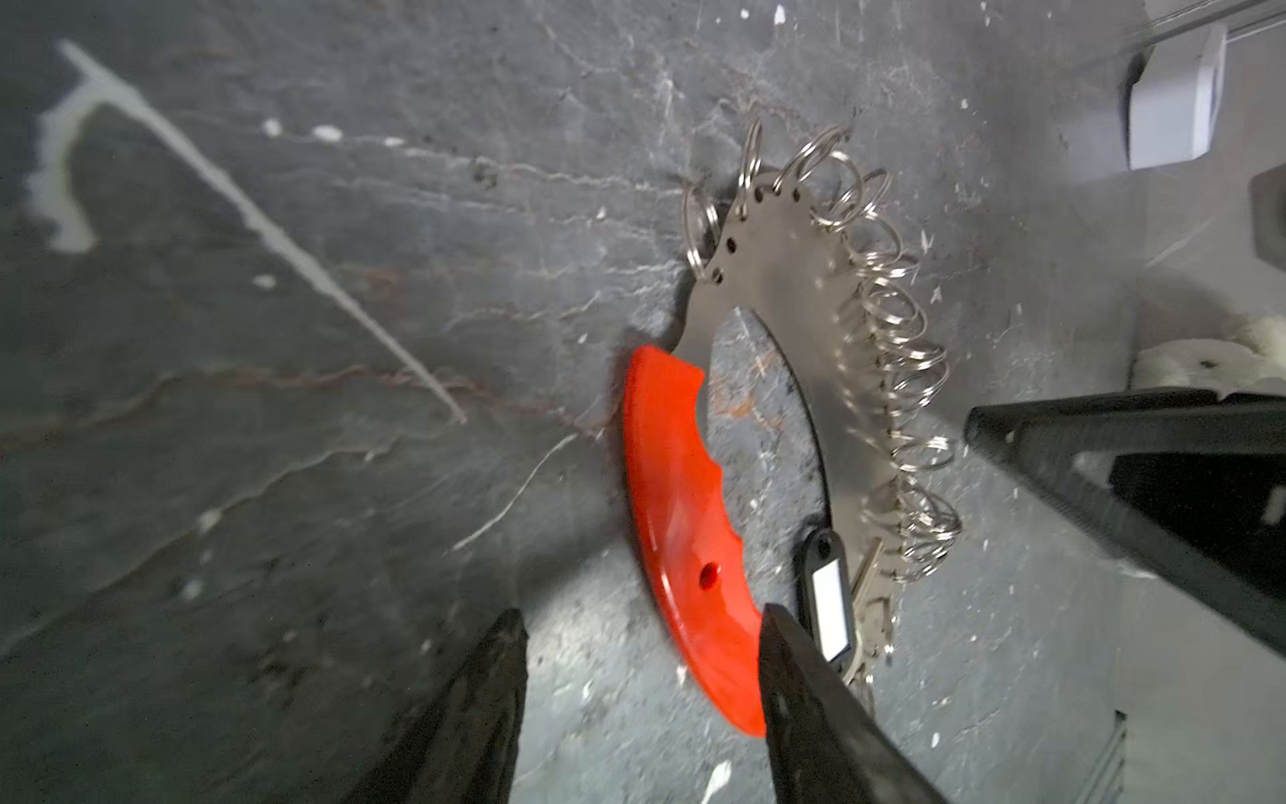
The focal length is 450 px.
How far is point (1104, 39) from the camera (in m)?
0.351
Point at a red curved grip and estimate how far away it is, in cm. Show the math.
Position in the image: (690, 540)
Edges: (645, 347), (735, 725)
Span in the image = √((735 - 645)² + (725 - 347)²) = 389 px
Actual span ≈ 10.6 cm
Distance from the camera = focal length × actual span / span in the image = 450 × 10.6 / 389 = 12.3 cm
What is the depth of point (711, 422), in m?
0.127
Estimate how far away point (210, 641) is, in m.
0.069
